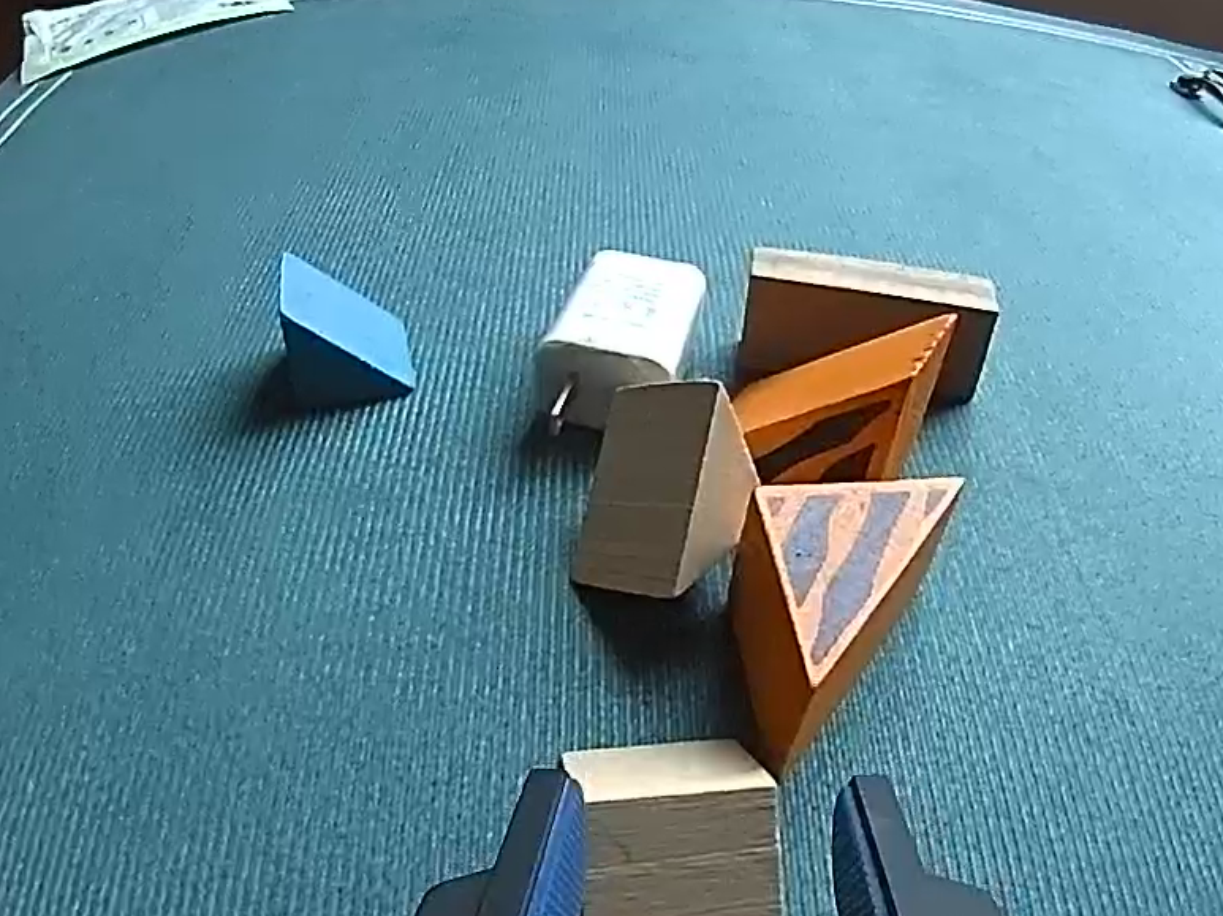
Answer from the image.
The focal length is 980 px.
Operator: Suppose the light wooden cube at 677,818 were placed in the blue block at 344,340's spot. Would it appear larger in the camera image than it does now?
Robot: No
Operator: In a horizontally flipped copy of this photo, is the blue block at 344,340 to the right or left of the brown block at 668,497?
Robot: Right
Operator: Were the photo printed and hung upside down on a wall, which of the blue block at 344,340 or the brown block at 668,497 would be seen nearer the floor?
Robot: The blue block
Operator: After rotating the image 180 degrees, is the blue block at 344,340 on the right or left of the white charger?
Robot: Right
